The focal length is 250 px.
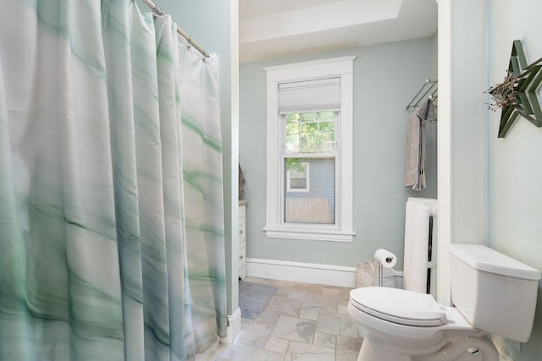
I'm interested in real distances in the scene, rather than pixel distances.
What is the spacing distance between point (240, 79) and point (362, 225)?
6.77 feet

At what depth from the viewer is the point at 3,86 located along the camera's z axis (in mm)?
650

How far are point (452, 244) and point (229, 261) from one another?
4.22ft

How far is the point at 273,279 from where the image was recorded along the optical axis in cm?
273

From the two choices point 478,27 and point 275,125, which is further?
point 275,125

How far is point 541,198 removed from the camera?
3.29ft

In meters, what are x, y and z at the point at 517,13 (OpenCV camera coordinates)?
(1.10, -0.74, 1.13)

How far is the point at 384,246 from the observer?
8.03 feet

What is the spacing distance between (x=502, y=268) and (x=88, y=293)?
150cm

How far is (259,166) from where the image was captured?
9.25 feet

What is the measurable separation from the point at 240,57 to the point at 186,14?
1.13 m

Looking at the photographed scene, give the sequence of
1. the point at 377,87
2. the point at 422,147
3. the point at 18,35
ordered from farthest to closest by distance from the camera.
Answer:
the point at 377,87 → the point at 422,147 → the point at 18,35

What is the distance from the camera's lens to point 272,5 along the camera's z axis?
235 cm

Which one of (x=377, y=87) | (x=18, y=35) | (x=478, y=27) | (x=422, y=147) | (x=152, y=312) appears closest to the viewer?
(x=18, y=35)

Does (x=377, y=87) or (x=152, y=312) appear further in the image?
(x=377, y=87)

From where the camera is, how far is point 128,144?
3.01ft

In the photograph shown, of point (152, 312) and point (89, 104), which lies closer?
point (89, 104)

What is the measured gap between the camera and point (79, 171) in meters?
0.79

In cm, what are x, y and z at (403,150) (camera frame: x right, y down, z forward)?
(126, -29, 241)

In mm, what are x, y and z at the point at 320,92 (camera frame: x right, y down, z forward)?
(516, -918, 2645)

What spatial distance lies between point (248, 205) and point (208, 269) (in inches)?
54.5

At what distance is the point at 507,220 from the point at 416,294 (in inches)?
22.6

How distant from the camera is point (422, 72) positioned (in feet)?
7.77
